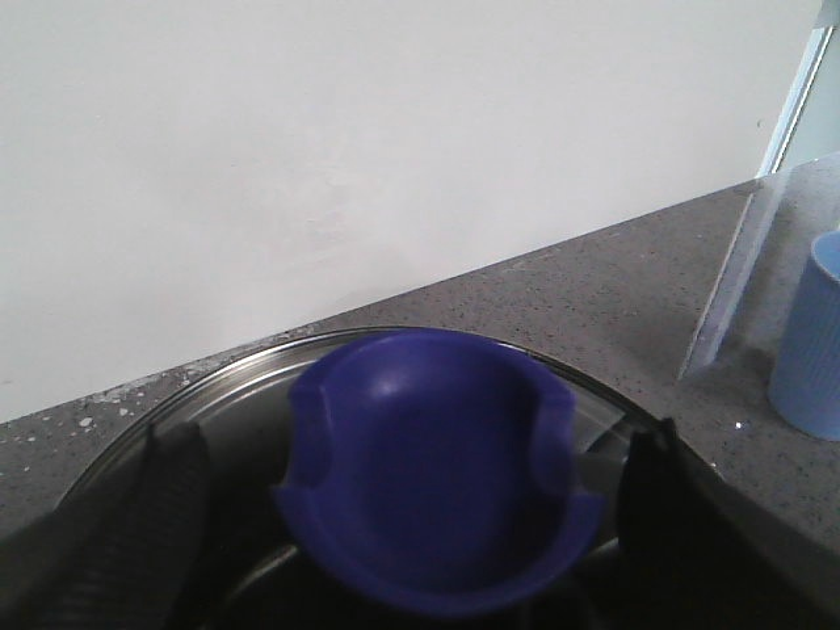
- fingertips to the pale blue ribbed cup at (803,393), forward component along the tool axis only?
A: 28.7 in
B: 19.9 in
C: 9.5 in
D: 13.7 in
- C
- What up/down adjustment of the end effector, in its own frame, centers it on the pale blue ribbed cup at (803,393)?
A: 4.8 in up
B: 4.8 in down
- B
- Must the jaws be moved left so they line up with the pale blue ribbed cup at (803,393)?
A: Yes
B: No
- B
